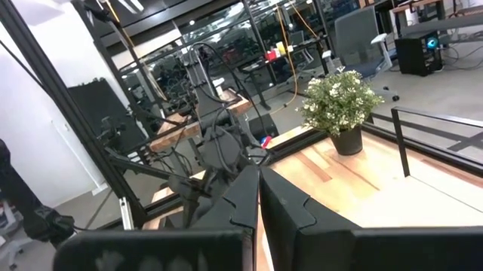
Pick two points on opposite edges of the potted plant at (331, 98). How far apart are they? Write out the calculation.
Actual size ~ 16.5 cm
Edge pixels: (310, 81), (361, 123)
Size in pixels = sqrt((361 - 310)**2 + (123 - 81)**2) = 66 px
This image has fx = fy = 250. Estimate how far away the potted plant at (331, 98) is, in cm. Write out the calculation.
Distance = focal length * actual size / size in pixels = 250 * 16.5 / 66 = 62.5 cm
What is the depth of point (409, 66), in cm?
345.7
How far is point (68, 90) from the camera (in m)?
0.66
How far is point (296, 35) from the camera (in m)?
4.53
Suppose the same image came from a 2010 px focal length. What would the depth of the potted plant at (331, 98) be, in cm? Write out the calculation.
Distance = focal length * actual size / size in pixels = 2010 * 16.5 / 66 = 502.5 cm
